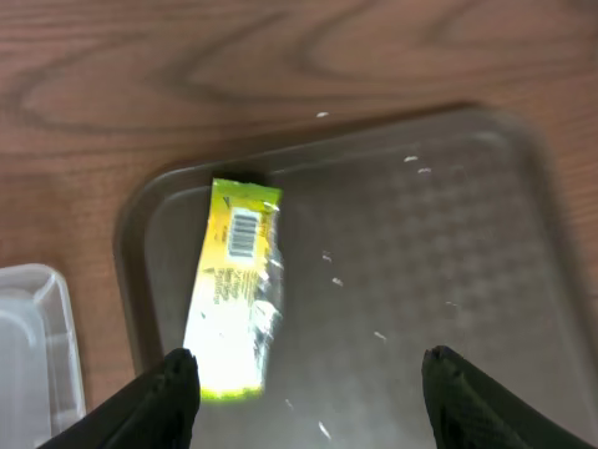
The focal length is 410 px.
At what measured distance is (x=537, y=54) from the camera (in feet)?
1.060

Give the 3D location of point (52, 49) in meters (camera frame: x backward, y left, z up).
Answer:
(-0.290, 0.176, 0.125)

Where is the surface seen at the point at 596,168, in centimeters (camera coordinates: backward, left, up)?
(-30.9, -23.2, 4.3)

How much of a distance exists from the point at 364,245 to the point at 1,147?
0.836ft

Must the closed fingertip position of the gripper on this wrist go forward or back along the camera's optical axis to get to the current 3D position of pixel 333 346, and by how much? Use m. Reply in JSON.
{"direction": "forward", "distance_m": 0.170}

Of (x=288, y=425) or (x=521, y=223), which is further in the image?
(x=521, y=223)

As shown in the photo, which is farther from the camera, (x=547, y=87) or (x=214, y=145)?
(x=547, y=87)

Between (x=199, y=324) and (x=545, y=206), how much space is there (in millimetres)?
261

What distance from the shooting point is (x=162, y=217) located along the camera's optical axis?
0.271 m

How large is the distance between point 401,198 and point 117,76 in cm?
22.1

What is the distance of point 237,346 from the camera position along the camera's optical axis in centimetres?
24.5

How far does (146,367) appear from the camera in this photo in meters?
0.253

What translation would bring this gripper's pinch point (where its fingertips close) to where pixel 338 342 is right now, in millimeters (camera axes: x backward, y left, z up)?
(-171, -25, -44)

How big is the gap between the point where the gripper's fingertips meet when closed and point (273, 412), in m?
0.182

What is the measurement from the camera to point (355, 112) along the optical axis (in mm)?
300

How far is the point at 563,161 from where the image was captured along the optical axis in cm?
30.7

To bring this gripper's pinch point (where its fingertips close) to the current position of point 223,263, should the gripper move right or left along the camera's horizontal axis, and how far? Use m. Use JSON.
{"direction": "left", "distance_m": 0.047}

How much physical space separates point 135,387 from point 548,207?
31.6cm

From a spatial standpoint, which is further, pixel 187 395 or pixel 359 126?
pixel 359 126

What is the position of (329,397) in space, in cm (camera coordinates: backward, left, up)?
(-26.0, -2.0, -11.1)

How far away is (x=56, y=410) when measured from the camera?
24.3 centimetres

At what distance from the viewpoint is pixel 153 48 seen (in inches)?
11.67

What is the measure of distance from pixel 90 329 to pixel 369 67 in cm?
26.7

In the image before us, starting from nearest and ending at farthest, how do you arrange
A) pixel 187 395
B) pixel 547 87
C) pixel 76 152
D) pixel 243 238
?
pixel 187 395, pixel 243 238, pixel 76 152, pixel 547 87

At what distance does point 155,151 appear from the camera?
0.283m

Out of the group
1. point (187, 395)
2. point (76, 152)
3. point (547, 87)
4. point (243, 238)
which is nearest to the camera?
point (187, 395)
